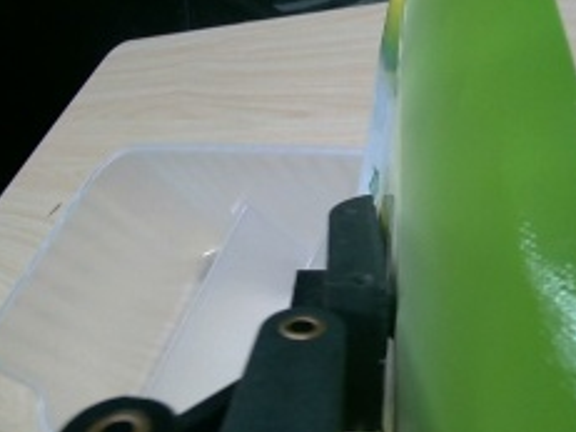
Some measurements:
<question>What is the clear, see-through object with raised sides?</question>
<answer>It is a clear plastic tray or container.</answer>
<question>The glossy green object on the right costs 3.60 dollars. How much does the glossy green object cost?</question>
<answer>The glossy green object costs 3.60 dollars.</answer>
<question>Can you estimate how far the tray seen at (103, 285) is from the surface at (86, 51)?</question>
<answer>roughly 111.3 centimeters</answer>
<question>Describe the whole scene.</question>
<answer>Black gripper parts with brass-coloured rings are in the foreground, right beside a shiny green object that fills the right side of the view. Behind them, a clear plastic container rests on a pale wood-grain table, and the area beyond the table is dark.</answer>
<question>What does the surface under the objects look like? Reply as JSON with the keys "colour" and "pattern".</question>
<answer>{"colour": "light beige", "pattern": "wood grain"}</answer>
